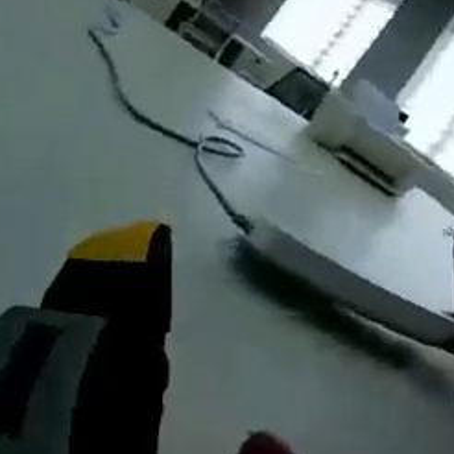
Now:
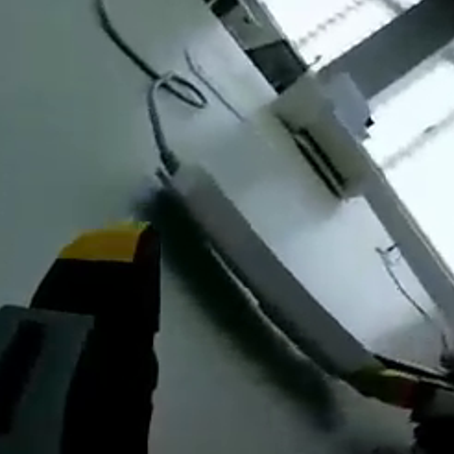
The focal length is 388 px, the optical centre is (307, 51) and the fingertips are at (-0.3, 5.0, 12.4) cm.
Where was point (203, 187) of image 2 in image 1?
[275, 237]
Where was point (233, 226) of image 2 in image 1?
[312, 261]
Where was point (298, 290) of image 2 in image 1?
[378, 292]
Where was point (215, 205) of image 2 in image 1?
[291, 250]
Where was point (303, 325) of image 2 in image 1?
[389, 316]
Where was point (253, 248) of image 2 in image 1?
[334, 273]
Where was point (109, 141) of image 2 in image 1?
[160, 210]
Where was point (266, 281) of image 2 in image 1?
[351, 293]
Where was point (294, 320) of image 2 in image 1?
[380, 309]
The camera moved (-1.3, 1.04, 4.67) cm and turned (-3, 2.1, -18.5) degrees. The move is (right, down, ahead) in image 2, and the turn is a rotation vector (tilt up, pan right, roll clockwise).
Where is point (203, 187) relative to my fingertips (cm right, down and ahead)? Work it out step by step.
Same point in image 1: (275, 237)
Lens distortion: too large to triangulate
Depth ≈ 23.3 cm
Right of the camera ≈ -6.7 cm
Down from the camera ≈ 8.7 cm
From the fingertips = (right, down, depth) - fingertips = (-6.7, 8.7, 23.3) - (-0.3, 5.0, 12.4) = (-6.4, 3.7, 10.9) cm
Between the fingers? no
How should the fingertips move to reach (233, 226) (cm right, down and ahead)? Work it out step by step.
Same point in image 1: (312, 261)
Lens distortion: too large to triangulate
Depth ≈ 22.6 cm
Right of the camera ≈ -4.7 cm
Down from the camera ≈ 11.1 cm
From the fingertips = (right, down, depth) - fingertips = (-4.7, 11.1, 22.6) - (-0.3, 5.0, 12.4) = (-4.4, 6.1, 10.2) cm
Between the fingers? no
